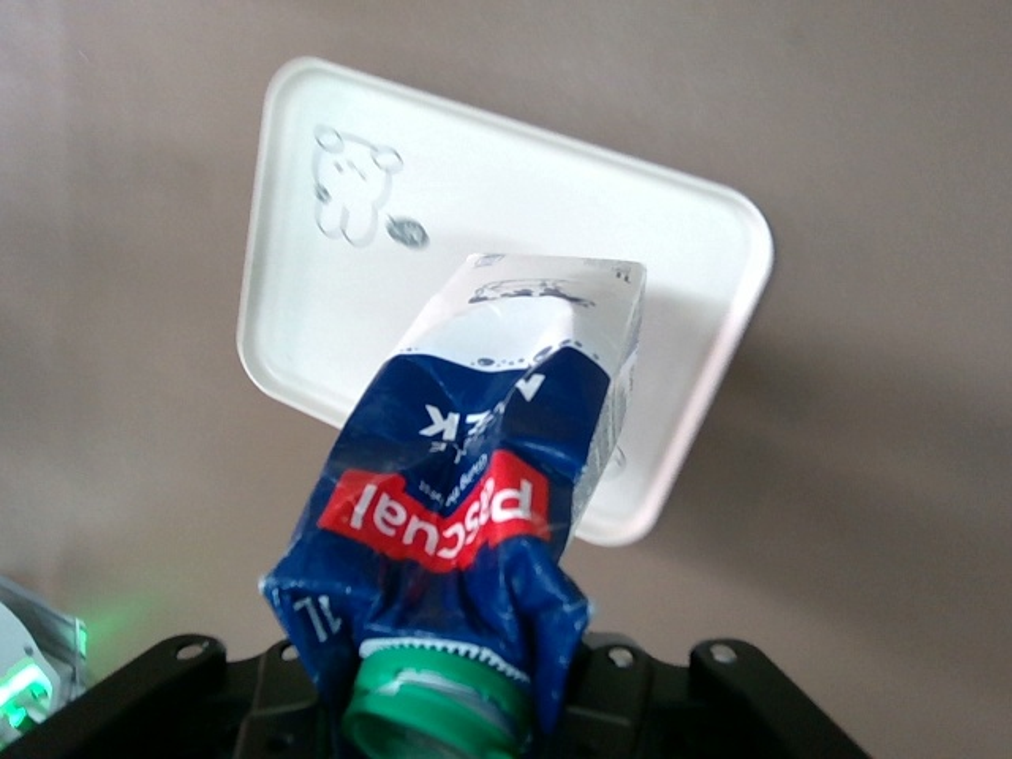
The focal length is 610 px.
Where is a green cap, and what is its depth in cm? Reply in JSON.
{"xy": [422, 702], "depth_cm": 9.2}
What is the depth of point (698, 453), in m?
0.36
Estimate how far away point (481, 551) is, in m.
0.11
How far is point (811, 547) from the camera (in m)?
0.35
